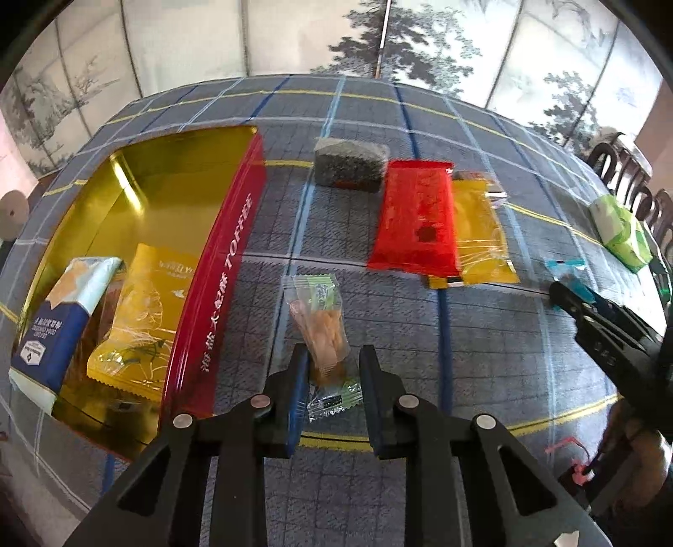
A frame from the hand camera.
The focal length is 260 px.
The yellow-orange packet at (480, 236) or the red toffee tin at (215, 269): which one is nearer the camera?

the red toffee tin

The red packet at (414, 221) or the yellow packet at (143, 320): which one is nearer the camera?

the yellow packet

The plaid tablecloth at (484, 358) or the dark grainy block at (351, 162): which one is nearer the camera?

the plaid tablecloth

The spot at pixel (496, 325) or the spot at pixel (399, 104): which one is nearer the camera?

the spot at pixel (496, 325)

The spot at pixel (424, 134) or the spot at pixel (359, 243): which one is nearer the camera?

the spot at pixel (359, 243)

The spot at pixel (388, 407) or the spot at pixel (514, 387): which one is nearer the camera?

the spot at pixel (388, 407)

